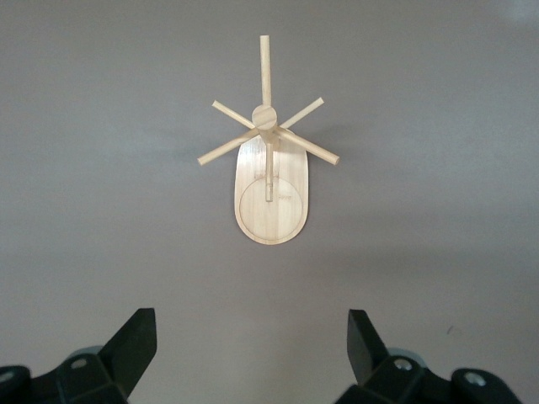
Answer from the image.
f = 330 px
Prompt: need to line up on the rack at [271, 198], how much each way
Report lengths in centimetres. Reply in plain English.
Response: 0.8 cm to the right and 3.7 cm up in the gripper's frame.

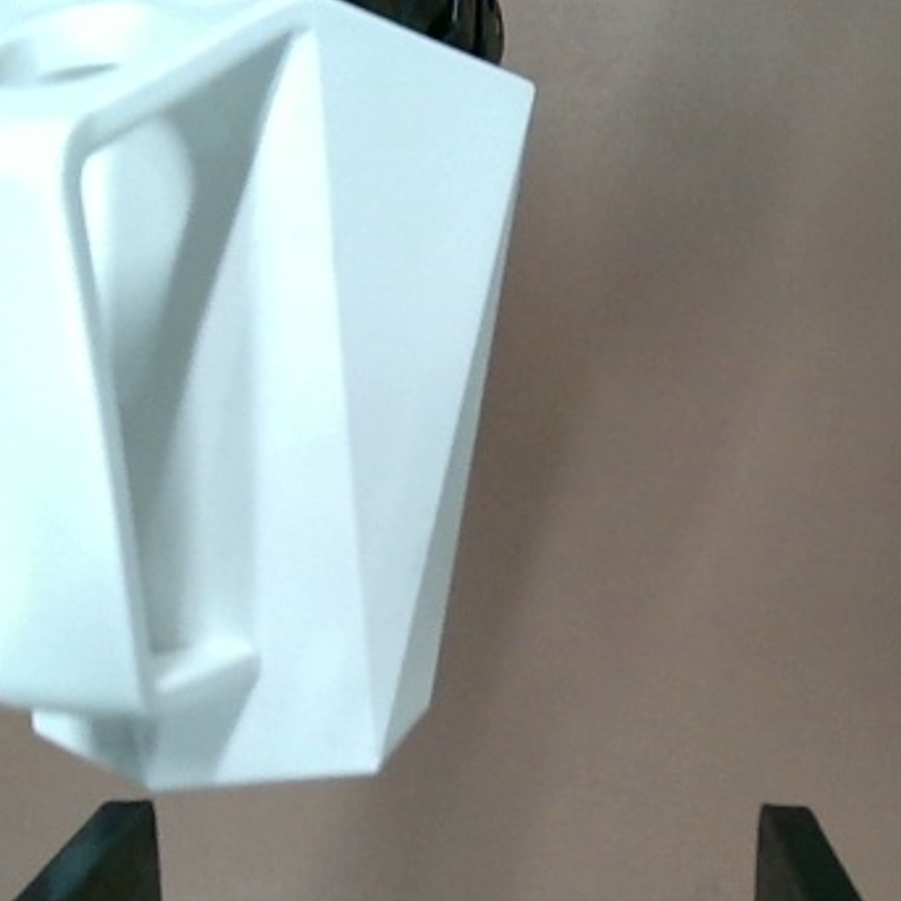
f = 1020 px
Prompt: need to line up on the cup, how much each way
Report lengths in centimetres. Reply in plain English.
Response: 4.0 cm to the left and 8.0 cm up in the gripper's frame.

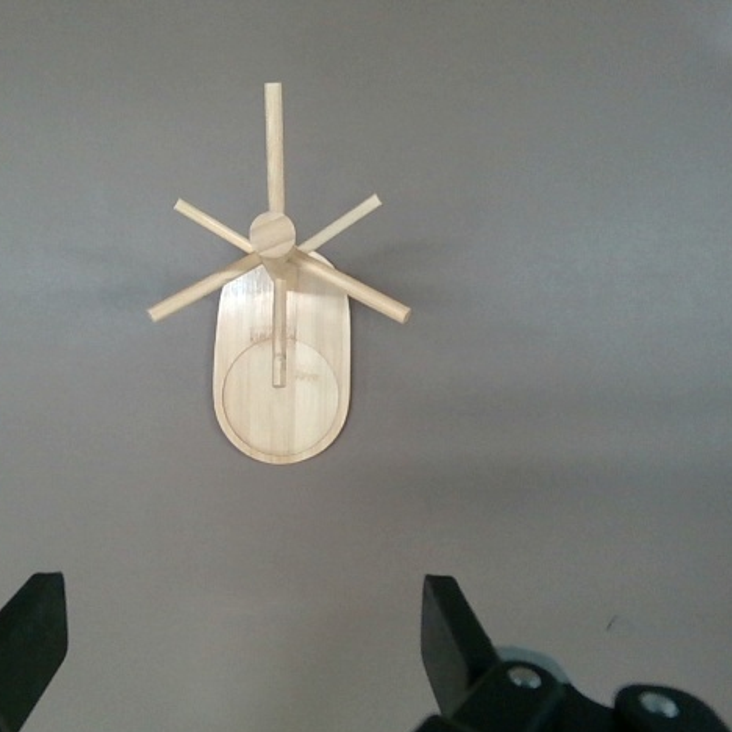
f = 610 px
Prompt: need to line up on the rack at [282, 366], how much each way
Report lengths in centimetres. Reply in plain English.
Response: 1.0 cm to the right and 4.0 cm up in the gripper's frame.

